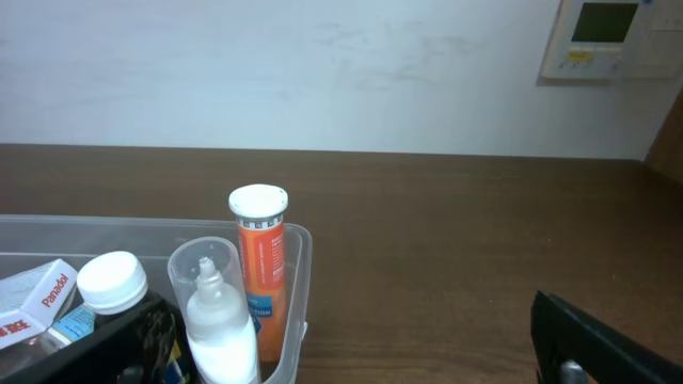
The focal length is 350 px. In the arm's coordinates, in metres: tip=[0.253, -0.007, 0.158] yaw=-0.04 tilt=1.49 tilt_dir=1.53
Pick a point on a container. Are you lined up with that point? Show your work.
Container: pixel (41, 239)
Going straight down, the gripper lands: below the image
Gap right in the image ≈ -0.223 m
Gap up in the image ≈ 0.141 m
Image right, in the arm's axes = (cos(yaw), sin(yaw)) = (cos(-0.04), sin(-0.04)) = (0.999, -0.040)
Image up, in the arm's axes = (-sin(yaw), cos(yaw)) = (0.040, 0.999)
Move = gap right × image right + gap up × image up = -0.223 × (0.999, -0.040) + 0.141 × (0.040, 0.999) = (-0.217, 0.150) m
New position = tip + move = (0.253, -0.007) + (-0.217, 0.150) = (0.036, 0.143) m
Distance to move = √((-0.217)² + 0.150²) = 0.264 m
Lined up (within 0.02 m)? 0.264 ≥ 0.02, so no
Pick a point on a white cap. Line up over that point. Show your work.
White cap: pixel (112, 277)
Going straight down, the gripper lands: below the image
Gap right in the image ≈ -0.119 m
Gap up in the image ≈ 0.071 m
Image right, in the arm's axes = (cos(yaw), sin(yaw)) = (cos(-0.04), sin(-0.04)) = (0.999, -0.040)
Image up, in the arm's axes = (-sin(yaw), cos(yaw)) = (0.040, 0.999)
Move = gap right × image right + gap up × image up = -0.119 × (0.999, -0.040) + 0.071 × (0.040, 0.999) = (-0.116, 0.076) m
New position = tip + move = (0.253, -0.007) + (-0.116, 0.076) = (0.137, 0.069) m
Distance to move = √((-0.116)² + 0.076²) = 0.139 m
Lined up before moving (within 0.02 m)? 0.139 ≥ 0.02, so no
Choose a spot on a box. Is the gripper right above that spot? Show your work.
Box: pixel (36, 289)
Going straight down, the gripper lands: below the image
Gap right in the image ≈ -0.206 m
Gap up in the image ≈ 0.108 m
Image right, in the arm's axes = (cos(yaw), sin(yaw)) = (cos(-0.04), sin(-0.04)) = (0.999, -0.040)
Image up, in the arm's axes = (-sin(yaw), cos(yaw)) = (0.040, 0.999)
Move = gap right × image right + gap up × image up = -0.206 × (0.999, -0.040) + 0.108 × (0.040, 0.999) = (-0.201, 0.116) m
New position = tip + move = (0.253, -0.007) + (-0.201, 0.116) = (0.052, 0.109) m
Distance to move = √((-0.201)² + 0.116²) = 0.232 m
Lined up (within 0.02 m)? 0.232 ≥ 0.02, so no
